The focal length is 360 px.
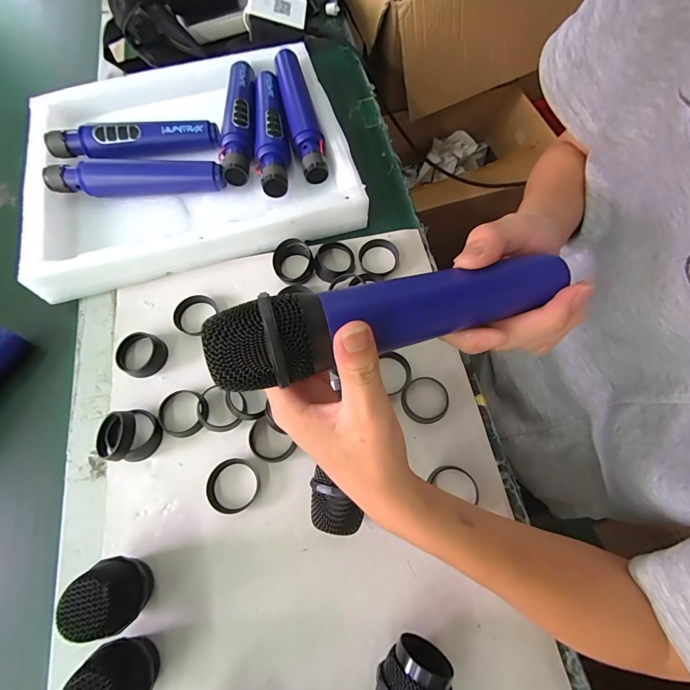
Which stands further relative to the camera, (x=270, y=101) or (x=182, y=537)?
(x=270, y=101)

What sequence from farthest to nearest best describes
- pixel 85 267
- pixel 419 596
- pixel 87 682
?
pixel 85 267 > pixel 419 596 > pixel 87 682

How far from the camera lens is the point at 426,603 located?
11.24 inches

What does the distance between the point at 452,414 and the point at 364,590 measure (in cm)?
16.5

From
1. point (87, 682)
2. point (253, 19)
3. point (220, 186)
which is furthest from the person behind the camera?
point (253, 19)

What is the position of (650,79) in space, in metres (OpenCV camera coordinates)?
(0.211, -0.183, 0.250)

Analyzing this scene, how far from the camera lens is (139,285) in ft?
1.301

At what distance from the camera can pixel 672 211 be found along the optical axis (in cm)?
24.5

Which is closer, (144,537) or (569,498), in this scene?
(144,537)

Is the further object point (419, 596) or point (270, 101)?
point (270, 101)

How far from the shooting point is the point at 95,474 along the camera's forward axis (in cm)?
32.5

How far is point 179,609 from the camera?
0.935 feet

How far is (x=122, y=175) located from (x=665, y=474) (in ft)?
1.859

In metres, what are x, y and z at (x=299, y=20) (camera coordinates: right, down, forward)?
(-0.064, -0.461, 0.514)

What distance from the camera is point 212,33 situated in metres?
0.549

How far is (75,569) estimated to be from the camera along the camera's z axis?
11.82 inches

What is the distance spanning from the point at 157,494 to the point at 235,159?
0.348 meters

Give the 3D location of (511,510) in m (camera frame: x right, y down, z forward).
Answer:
(0.143, 0.143, 0.310)

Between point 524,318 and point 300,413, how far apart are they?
0.138m

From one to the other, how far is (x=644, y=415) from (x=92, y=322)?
1.753 ft

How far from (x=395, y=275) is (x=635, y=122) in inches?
8.90

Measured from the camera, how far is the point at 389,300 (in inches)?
7.49

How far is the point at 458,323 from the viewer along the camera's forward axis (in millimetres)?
199
